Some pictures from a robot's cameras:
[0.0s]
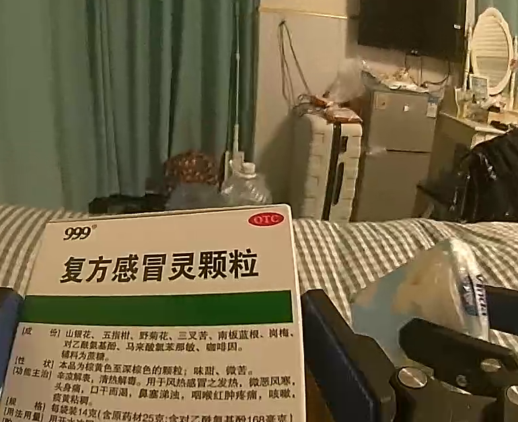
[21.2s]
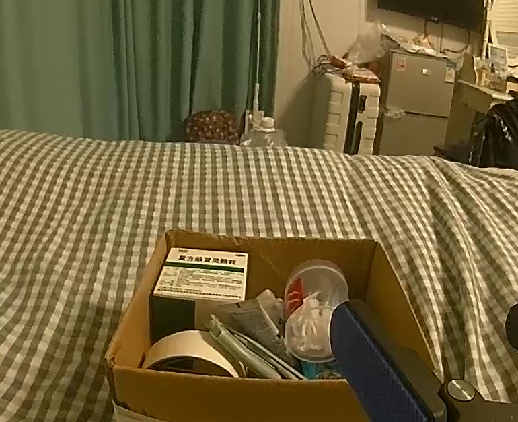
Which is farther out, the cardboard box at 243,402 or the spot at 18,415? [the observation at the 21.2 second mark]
spot at 18,415
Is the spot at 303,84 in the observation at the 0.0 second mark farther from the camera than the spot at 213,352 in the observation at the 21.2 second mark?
Yep
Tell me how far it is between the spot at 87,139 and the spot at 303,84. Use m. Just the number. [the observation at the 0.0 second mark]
1.22
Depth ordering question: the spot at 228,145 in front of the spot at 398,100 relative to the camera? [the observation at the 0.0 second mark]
Nope
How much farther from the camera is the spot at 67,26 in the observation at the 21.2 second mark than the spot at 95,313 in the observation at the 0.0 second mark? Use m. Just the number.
1.21
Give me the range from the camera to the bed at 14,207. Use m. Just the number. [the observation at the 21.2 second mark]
0.49
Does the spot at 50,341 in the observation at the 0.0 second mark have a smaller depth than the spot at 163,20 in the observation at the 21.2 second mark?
Yep
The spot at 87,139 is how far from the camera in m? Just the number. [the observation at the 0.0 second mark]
2.03
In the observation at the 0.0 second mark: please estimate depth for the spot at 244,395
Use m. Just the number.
0.08
